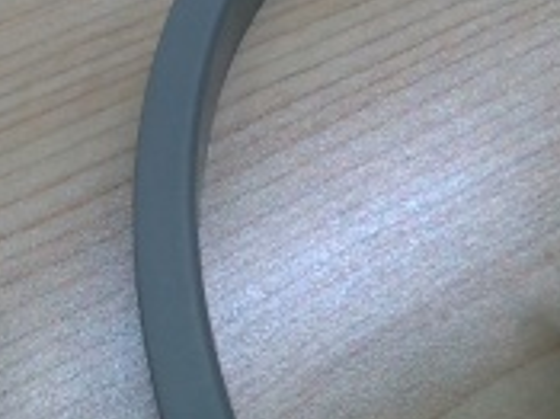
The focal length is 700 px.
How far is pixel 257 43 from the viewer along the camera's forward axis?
4.69 inches

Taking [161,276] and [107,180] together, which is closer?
[161,276]

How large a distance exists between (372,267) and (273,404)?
0.025m

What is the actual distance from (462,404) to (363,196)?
3.3cm

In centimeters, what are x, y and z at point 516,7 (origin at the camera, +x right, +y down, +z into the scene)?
(4.1, -3.5, 12.8)

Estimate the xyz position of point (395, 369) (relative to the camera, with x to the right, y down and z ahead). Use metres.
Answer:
(0.016, 0.022, 0.098)

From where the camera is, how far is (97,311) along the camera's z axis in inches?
3.77

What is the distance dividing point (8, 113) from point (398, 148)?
0.062 m

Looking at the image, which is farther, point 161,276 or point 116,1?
point 116,1

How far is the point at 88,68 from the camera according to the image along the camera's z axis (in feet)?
0.371

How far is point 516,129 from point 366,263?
0.035 meters

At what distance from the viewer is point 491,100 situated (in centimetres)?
11.9

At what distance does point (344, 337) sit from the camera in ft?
0.323

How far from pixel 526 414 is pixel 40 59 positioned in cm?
9.2

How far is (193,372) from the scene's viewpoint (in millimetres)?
78

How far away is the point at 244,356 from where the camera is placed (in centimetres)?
9.6

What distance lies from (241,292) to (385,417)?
2.6 centimetres

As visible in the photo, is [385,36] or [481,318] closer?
[481,318]

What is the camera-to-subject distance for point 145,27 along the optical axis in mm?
118

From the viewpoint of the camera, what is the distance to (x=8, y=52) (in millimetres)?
113

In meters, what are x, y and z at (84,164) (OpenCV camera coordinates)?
(-0.030, -0.007, 0.106)
